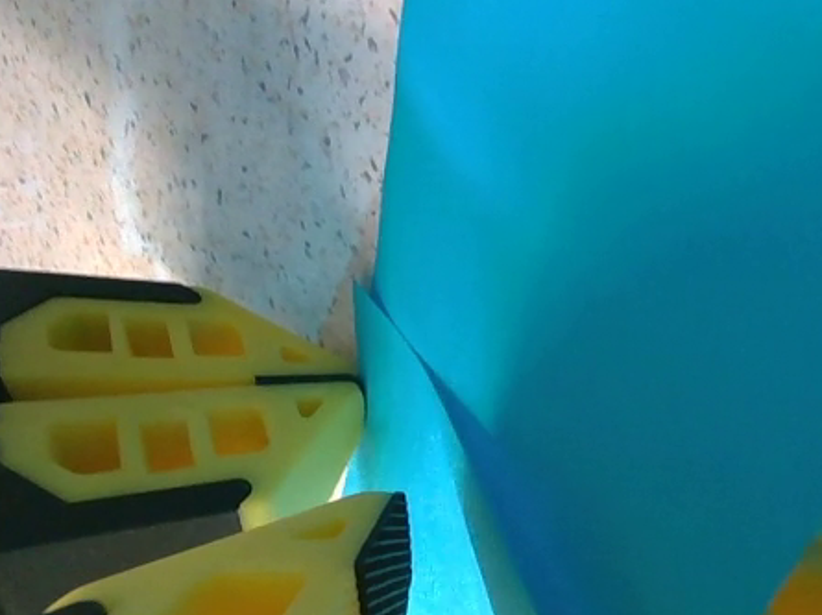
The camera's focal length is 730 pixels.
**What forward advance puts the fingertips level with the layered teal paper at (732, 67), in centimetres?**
1.7 centimetres

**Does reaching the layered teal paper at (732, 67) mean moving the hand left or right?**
right

